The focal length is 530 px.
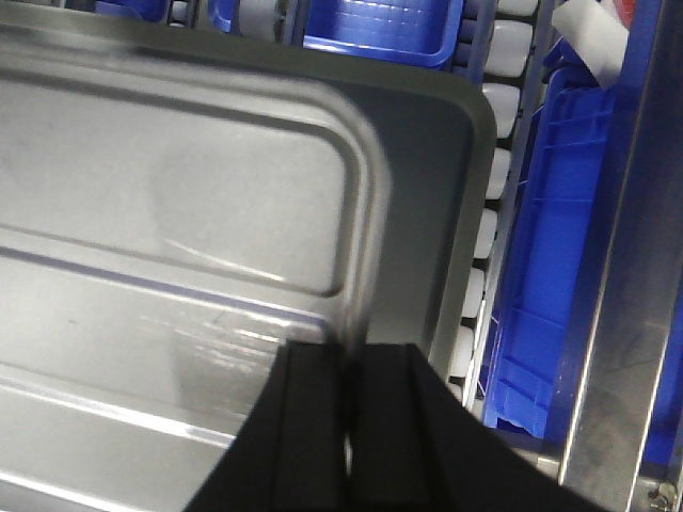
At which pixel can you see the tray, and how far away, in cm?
(160, 181), 13.0 cm

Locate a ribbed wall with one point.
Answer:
(550, 257)

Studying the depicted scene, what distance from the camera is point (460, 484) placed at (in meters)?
0.064

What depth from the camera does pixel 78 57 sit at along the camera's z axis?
0.127m

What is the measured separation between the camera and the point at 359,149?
0.119m

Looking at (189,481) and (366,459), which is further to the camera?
(189,481)

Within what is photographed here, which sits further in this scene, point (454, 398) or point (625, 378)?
point (625, 378)

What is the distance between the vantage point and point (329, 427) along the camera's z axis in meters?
0.081

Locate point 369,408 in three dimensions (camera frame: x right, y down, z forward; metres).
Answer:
(0.005, 0.028, 0.089)

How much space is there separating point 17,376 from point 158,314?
0.156 ft

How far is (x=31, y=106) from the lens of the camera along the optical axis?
133 millimetres

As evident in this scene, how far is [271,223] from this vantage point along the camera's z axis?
0.414 feet

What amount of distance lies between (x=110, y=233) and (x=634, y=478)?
0.899 feet

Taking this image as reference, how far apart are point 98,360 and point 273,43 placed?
23.5 cm

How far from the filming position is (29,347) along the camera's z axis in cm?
14.3

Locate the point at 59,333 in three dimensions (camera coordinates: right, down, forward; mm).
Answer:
(-75, 25, 141)

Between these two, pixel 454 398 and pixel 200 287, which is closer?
pixel 454 398

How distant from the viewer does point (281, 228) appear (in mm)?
126

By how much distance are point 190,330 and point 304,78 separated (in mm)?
221
